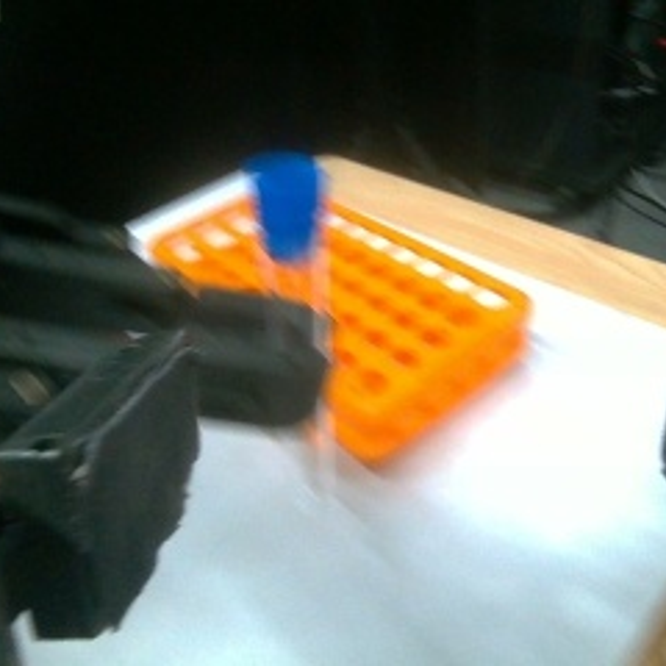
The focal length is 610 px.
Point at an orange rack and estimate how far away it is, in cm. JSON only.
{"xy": [431, 320], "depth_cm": 31.8}
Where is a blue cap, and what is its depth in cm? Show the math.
Position in the image: (284, 173)
Edges: (284, 154), (284, 259)
Span in pixels = 259 − 154 = 105 px
Actual span ≈ 2.2 cm
Depth = focal length × actual span ÷ span in pixels = 610 × 2.2 ÷ 105 = 12.8 cm
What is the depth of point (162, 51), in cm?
109.2
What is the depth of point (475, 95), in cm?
150.3
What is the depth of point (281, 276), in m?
0.134
